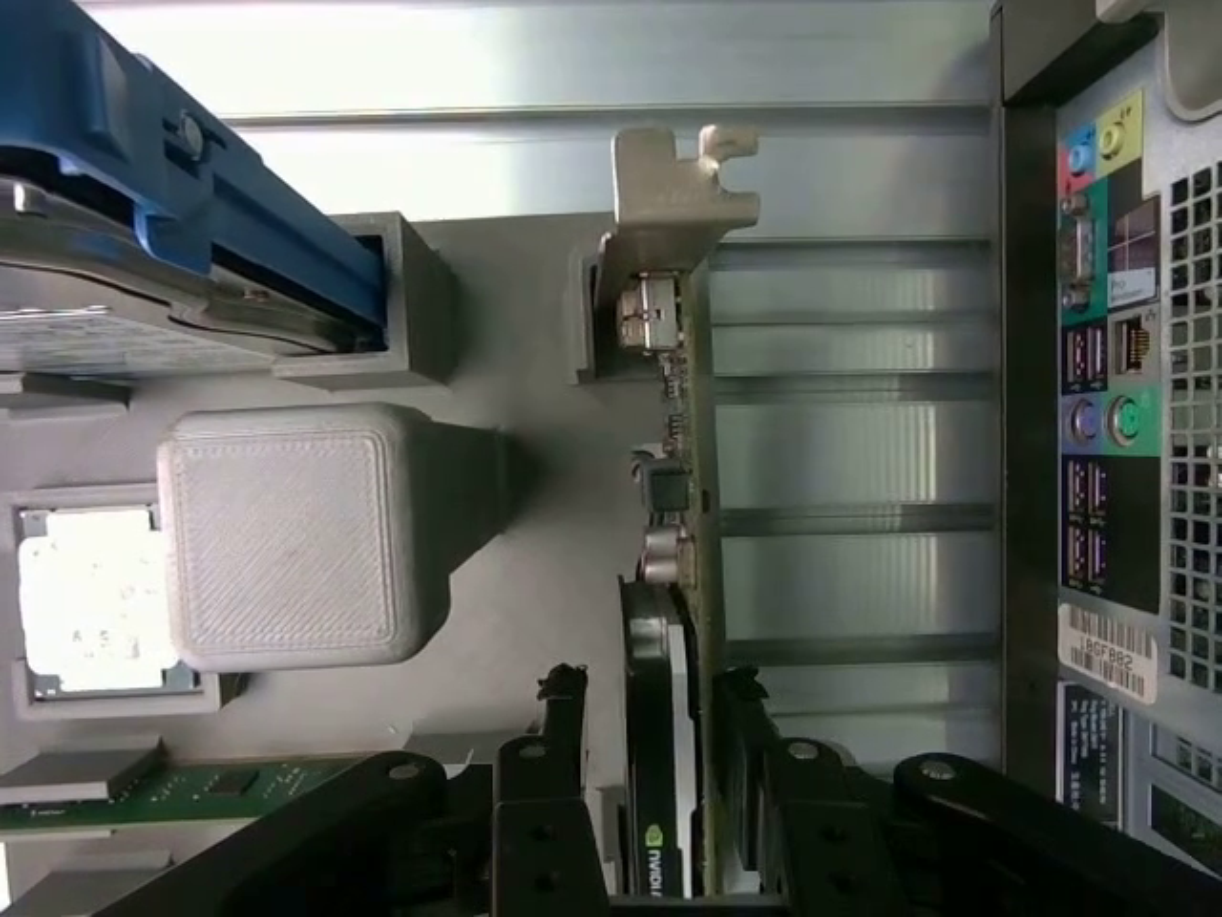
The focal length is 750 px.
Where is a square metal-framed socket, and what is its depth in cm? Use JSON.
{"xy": [104, 663], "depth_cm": 20.9}
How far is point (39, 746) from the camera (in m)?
0.223
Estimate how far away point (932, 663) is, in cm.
23.0
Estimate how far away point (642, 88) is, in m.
0.223
